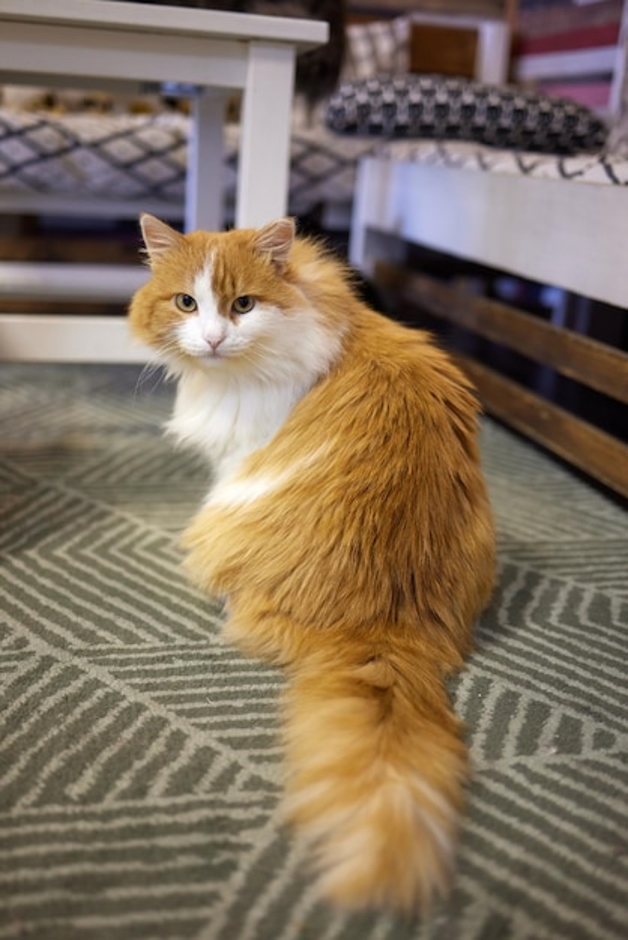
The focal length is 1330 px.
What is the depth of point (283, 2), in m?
2.048
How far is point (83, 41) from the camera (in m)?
1.473
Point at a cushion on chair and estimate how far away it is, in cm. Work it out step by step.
Position in the image: (464, 113)
Opposite edges: (329, 101), (606, 128)
Size in the image = √((606 - 329)² + (128 - 101)²) = 278 px
Real size ≈ 43.0 cm
Depth = focal length · real size / size in the image = 1330 · 43.0 / 278 = 205.7 cm
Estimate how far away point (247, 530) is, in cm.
124.3
